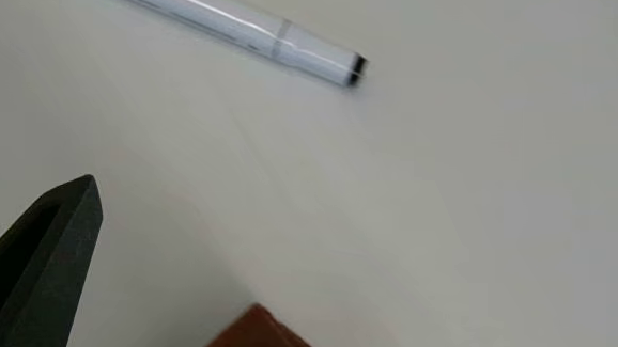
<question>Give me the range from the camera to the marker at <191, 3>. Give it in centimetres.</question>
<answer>Around 30.6 cm.</answer>
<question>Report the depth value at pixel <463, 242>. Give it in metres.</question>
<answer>Pixel <463, 242> sits about 0.304 m away.</answer>
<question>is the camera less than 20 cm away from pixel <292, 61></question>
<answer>no</answer>
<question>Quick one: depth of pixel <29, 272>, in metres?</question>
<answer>That's 0.098 m.</answer>
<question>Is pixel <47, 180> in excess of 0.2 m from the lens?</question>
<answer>yes</answer>
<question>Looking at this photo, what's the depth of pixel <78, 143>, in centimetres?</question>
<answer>About 29.8 cm.</answer>
